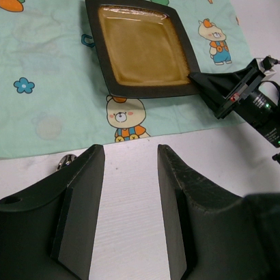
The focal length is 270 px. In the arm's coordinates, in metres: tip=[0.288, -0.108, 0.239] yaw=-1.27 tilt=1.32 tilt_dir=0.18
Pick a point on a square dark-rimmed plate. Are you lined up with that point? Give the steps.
Square dark-rimmed plate: pixel (141, 44)
Going straight down, the gripper lands at: (57, 197)
Offset right in the image ≈ 0.114 m
Offset up in the image ≈ 0.272 m
Image right, in the arm's axes = (cos(yaw), sin(yaw)) = (cos(-1.27), sin(-1.27)) = (0.296, -0.955)
Image up, in the arm's axes = (-sin(yaw), cos(yaw)) = (0.955, 0.296)
Move = offset right × image right + offset up × image up = 0.114 × (0.296, -0.955) + 0.272 × (0.955, 0.296) = (0.294, -0.028) m
Target = tip + move = (0.288, -0.108) + (0.294, -0.028) = (0.582, -0.136) m
Distance to move = √(0.294² + (-0.028)²) = 0.295 m
Lined up (within 0.02 m)? 0.295 ≥ 0.02, so no
